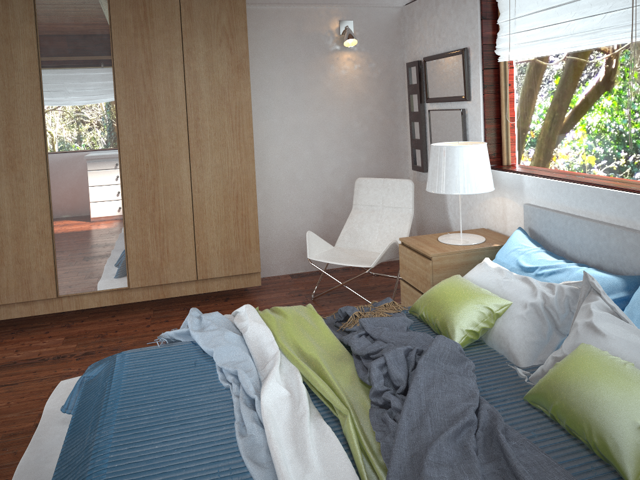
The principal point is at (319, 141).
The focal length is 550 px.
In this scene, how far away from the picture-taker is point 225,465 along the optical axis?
163cm

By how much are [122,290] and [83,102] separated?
127cm

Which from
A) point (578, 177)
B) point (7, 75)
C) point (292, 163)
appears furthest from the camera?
point (292, 163)

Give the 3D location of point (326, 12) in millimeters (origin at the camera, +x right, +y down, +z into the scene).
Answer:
(54, -1057, 4494)

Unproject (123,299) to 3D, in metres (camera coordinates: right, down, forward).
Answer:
(-1.31, 1.06, 3.63)

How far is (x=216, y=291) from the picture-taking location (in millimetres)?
4160

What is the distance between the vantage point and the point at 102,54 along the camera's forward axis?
3512 millimetres

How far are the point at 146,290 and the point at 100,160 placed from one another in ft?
3.04

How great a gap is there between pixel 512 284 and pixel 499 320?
0.20 meters

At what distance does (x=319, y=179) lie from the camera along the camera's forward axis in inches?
179

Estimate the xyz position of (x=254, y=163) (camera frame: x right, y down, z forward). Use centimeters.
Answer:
(-46, 16, 379)

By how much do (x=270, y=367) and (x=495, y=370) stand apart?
88cm

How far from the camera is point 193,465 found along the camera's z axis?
5.38 ft

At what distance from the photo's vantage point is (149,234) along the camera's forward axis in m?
3.63

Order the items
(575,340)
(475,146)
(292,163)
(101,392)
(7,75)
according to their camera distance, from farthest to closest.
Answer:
(292,163) > (7,75) > (475,146) > (101,392) > (575,340)

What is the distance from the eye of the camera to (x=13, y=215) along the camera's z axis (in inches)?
134

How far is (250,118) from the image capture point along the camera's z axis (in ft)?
12.4

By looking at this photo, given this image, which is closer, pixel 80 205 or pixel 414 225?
pixel 80 205

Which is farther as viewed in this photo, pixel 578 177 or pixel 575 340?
pixel 578 177

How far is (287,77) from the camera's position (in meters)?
4.43

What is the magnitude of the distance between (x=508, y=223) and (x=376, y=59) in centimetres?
187

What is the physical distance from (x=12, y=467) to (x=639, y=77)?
10.3ft

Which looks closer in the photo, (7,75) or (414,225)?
(7,75)
